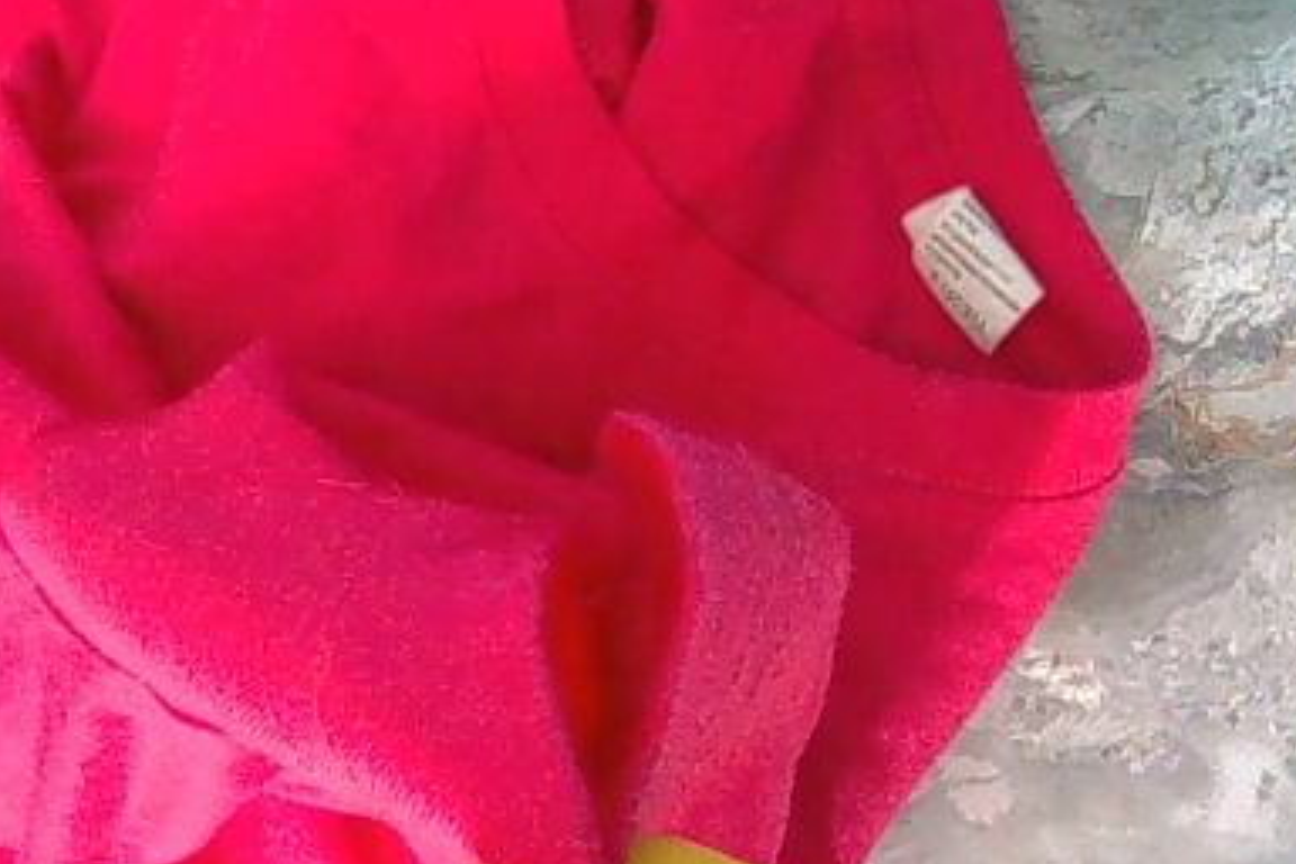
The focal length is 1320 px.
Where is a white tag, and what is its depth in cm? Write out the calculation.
Location: (977, 264)
Opposite edges: (925, 204), (1015, 326)
Span in the image = √((1015 − 925)² + (326 − 204)²) = 152 px
True span ≈ 2.8 cm
Depth = focal length × true span ÷ span in the image = 1320 × 2.8 ÷ 152 = 24.3 cm
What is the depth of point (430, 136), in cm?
27.0
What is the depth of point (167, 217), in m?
0.29
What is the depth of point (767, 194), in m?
0.26
